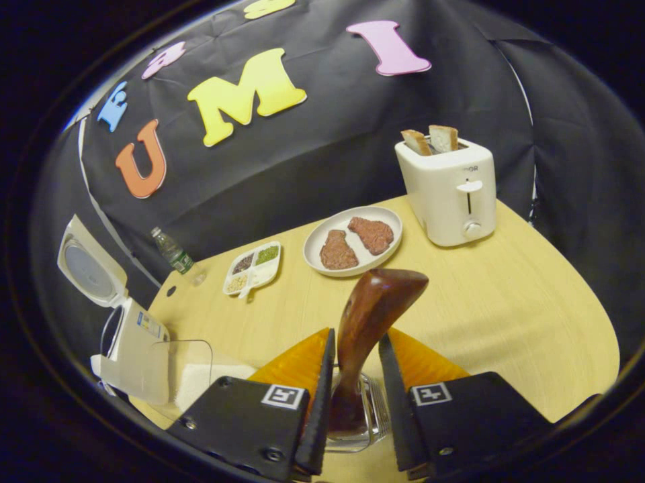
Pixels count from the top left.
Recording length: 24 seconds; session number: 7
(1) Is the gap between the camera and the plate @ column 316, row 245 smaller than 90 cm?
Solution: Yes.
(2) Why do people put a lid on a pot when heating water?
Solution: The lid keeps heat in, so the water boils faster.
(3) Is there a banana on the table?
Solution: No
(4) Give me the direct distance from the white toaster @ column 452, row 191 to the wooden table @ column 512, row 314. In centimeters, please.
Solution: 20.1
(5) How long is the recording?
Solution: 24 seconds
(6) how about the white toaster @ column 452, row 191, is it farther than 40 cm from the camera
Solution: No.
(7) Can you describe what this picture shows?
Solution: A gripper holds a dark brown wooden object over a light wood table with a toaster, a plate of meat, a divided dish and a bottle, in front of a black backdrop with colourful letters.
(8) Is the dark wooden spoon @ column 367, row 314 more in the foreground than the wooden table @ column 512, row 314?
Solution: Yes.
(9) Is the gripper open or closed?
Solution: Closed around an object
